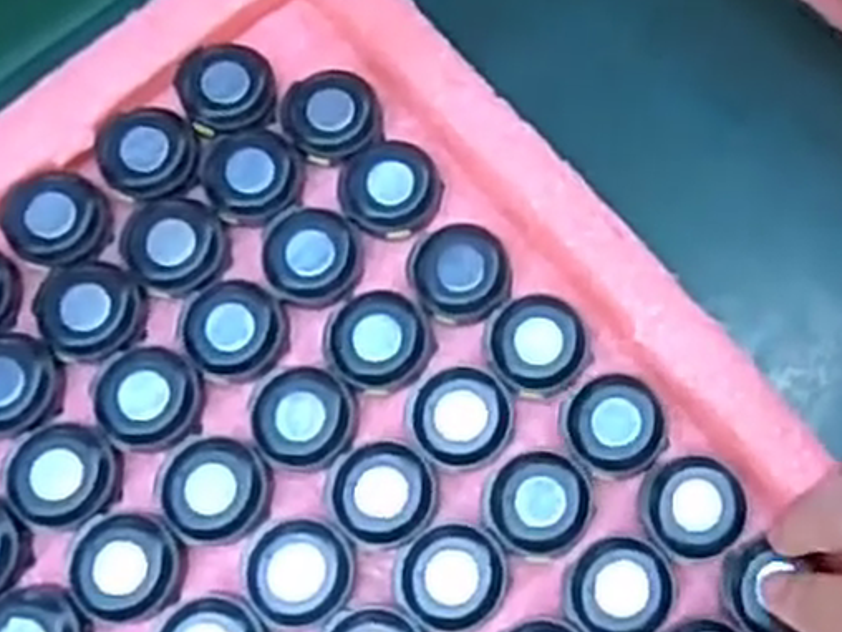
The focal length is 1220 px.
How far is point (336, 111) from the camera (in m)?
0.378
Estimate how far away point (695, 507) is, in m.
0.342
